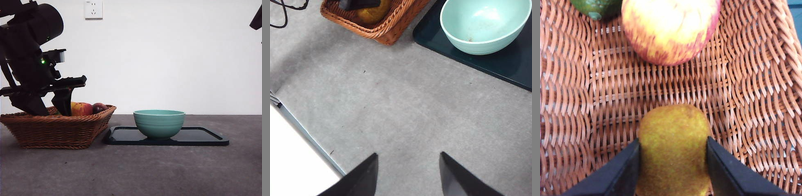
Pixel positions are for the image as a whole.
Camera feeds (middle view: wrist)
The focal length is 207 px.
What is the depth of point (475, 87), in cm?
31.2
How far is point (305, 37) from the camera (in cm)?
50.3
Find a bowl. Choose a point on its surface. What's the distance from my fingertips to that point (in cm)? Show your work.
Where the fingertips would meet: pixel (409, 159), depth ≈ 12.3 cm
Bowl: pixel (485, 23), depth ≈ 34.5 cm
Ahead = object depth - fingertip depth = 34.5 - 12.3 = 22.2 cm
Right of the fingertips ≈ 12.7 cm
Down from the fingertips ≈ -17.3 cm
Straight-line distance = √(ahead² + right² + down²) = √(22.2² + 12.7² + (-17.3)²) = 30.9 cm
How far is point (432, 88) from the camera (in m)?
0.334
